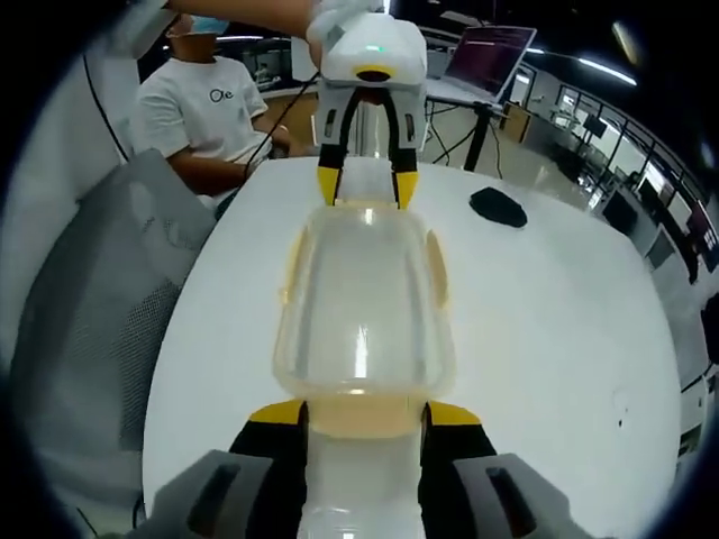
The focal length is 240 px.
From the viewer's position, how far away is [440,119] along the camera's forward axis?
2811mm

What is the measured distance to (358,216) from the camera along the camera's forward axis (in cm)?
19.7

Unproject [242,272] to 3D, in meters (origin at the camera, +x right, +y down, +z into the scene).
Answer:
(-0.135, -0.017, 0.245)

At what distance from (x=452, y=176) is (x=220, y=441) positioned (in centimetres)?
50.8

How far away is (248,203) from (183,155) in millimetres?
441

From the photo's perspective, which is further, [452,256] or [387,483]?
[452,256]

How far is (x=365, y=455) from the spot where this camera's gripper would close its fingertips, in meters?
0.08

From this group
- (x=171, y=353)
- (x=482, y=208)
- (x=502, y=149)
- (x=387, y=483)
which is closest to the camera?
(x=387, y=483)

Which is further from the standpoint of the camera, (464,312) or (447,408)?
(464,312)

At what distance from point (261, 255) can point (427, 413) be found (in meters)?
0.24

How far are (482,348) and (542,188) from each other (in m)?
3.09

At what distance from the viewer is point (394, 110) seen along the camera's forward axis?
0.534 feet

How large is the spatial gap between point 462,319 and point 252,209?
0.31m

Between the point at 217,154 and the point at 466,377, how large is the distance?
77.0 centimetres

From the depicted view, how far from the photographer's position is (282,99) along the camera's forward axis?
1.11 meters

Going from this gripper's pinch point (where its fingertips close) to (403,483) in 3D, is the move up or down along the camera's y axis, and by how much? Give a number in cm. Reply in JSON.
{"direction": "down", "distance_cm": 10.0}

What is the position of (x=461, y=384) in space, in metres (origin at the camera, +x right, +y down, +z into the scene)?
(0.089, 0.087, 0.185)

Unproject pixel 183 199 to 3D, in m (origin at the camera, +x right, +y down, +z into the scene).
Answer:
(-0.249, -0.124, 0.247)

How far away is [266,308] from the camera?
0.22 metres

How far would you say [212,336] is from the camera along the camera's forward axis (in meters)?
0.20

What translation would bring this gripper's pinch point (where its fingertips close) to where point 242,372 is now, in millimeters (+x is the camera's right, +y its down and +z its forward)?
(-118, 21, 56)

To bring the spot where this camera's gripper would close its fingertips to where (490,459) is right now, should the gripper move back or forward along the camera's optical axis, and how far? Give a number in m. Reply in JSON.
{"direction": "back", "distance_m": 0.078}

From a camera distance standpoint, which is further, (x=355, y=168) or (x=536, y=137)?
(x=536, y=137)

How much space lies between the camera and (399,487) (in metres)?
0.14

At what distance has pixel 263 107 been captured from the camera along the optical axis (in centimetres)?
60.5

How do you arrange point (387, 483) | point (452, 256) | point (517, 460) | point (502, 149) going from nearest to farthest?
point (517, 460) < point (387, 483) < point (452, 256) < point (502, 149)

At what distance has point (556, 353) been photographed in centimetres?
19.8
